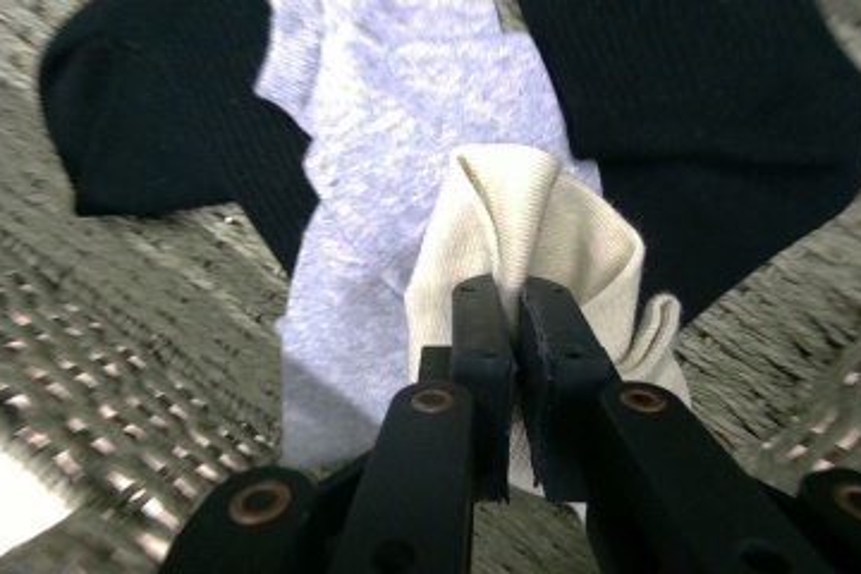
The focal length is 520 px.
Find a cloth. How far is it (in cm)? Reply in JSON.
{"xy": [713, 96], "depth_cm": 14.6}
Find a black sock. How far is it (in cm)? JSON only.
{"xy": [175, 142], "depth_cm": 16.7}
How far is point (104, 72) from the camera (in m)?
0.168
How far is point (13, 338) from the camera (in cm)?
15.3
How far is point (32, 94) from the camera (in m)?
0.185
